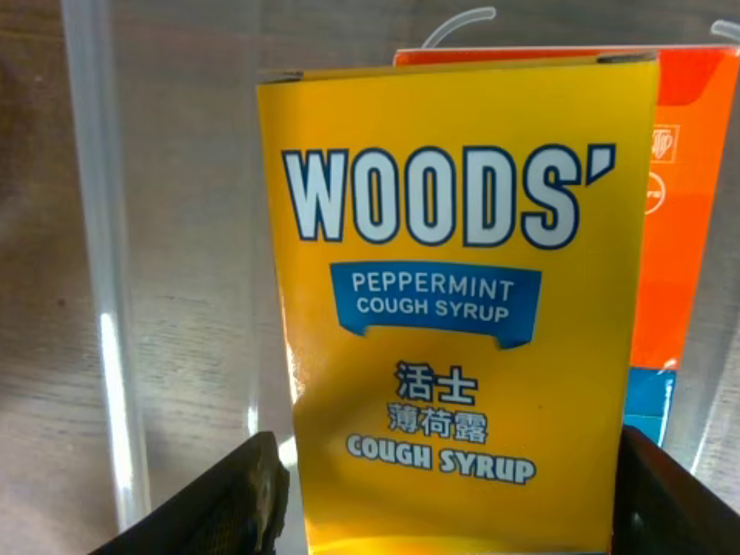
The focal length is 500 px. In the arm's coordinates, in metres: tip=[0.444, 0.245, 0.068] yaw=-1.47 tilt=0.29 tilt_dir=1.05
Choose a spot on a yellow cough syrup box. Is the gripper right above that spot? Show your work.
Yellow cough syrup box: pixel (460, 170)
Where the gripper would land: (421, 459)
Offset right in the picture: about 0.009 m
Offset up in the picture: about 0.054 m
Picture right, in the arm's axes = (cos(yaw), sin(yaw)) = (cos(-1.47), sin(-1.47)) = (0.101, -0.995)
Picture up, in the arm's axes = (-sin(yaw), cos(yaw)) = (0.995, 0.101)
Move = offset right * picture right + offset up * picture up = 0.009 * (0.101, -0.995) + 0.054 * (0.995, 0.101) = (0.055, -0.004) m
Goal = tip + move = (0.444, 0.245) + (0.055, -0.004) = (0.499, 0.241) m
Length of the move = sqrt(0.055^2 + (-0.004)^2) = 0.055 m
Lined up (within 0.02 m)? 0.055 >= 0.02, so no
